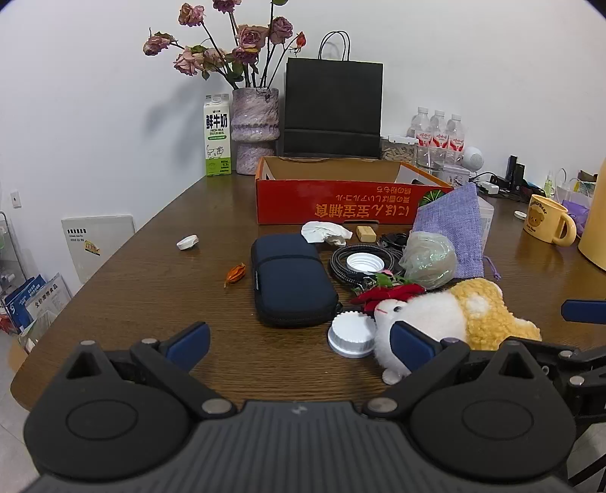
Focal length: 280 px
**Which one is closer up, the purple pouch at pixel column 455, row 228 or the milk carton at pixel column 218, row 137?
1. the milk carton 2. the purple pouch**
2.

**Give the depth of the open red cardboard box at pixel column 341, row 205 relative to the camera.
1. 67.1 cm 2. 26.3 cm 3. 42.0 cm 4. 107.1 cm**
3.

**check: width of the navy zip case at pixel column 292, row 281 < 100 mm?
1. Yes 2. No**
1.

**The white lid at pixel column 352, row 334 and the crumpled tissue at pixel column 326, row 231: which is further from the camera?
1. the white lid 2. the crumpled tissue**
2.

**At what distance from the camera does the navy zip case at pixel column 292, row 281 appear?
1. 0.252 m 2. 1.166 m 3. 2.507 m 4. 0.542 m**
1.

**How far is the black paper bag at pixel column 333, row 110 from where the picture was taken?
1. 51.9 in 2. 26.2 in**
2.

